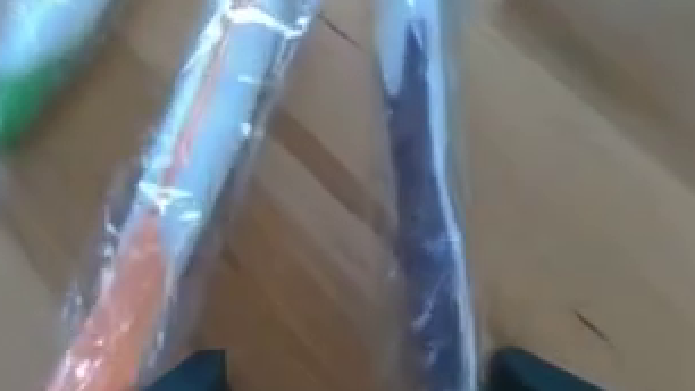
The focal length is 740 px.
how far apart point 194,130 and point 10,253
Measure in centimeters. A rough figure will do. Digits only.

3

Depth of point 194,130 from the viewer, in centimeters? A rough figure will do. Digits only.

10

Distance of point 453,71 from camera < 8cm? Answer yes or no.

no

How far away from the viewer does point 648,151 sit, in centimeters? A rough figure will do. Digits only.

11

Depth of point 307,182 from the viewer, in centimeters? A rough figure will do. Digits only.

10

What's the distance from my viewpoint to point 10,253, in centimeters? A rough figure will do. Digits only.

9

